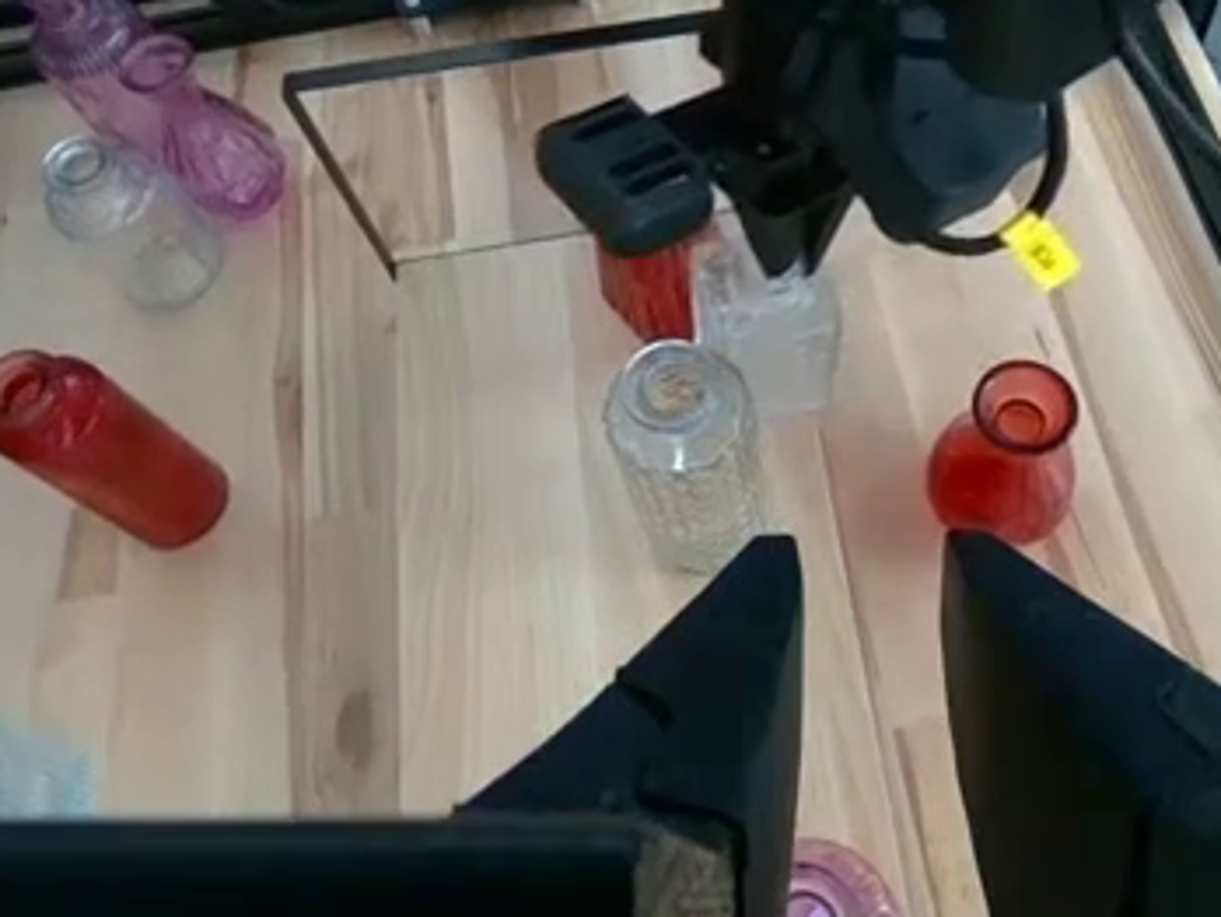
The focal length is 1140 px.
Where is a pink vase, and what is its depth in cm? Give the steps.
Position in the image: (218, 152)
Edges: (165, 163), (228, 102)
Apparent size = sqrt((228 - 165)^2 + (163 - 102)^2) = 88 px
Physical size ≈ 4.7 cm
Distance = focal length * physical size / apparent size = 1140 * 4.7 / 88 = 60.9 cm
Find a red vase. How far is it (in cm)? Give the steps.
Position in the image: (1002, 460)
Edges: (948, 433), (1073, 465)
Apparent size = sqrt((1073 - 948)^2 + (465 - 433)^2) = 129 px
Physical size ≈ 5.7 cm
Distance = focal length * physical size / apparent size = 1140 * 5.7 / 129 = 50.4 cm
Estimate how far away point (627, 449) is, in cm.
44.9
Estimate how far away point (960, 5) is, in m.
0.267
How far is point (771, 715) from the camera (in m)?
0.071
